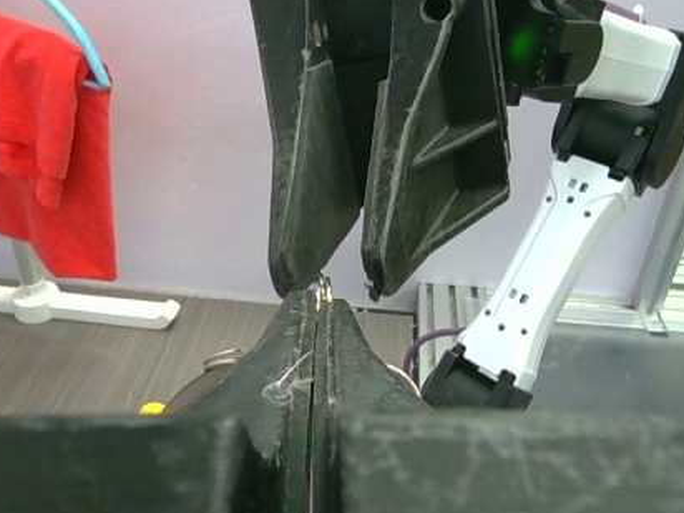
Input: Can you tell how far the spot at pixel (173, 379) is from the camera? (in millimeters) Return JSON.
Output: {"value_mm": 727}
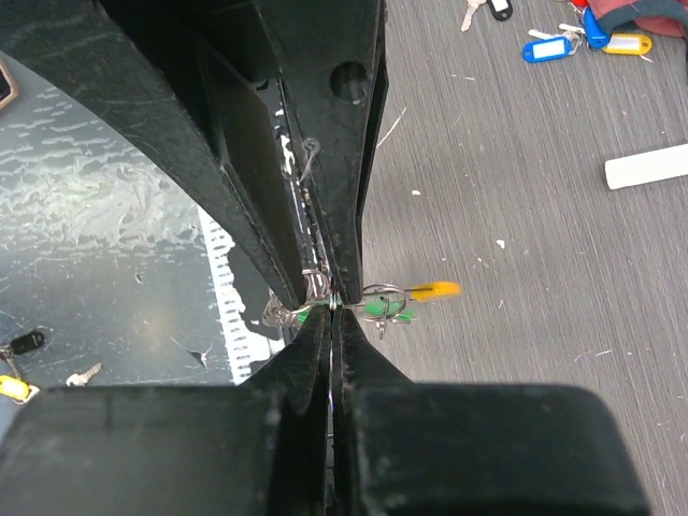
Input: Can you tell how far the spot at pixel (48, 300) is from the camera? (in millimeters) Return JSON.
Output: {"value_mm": 532}
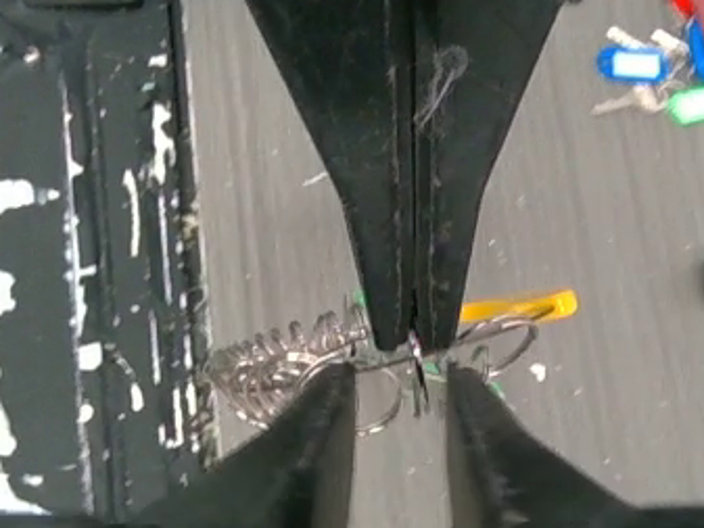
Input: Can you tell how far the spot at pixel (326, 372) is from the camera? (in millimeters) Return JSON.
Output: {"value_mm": 139}
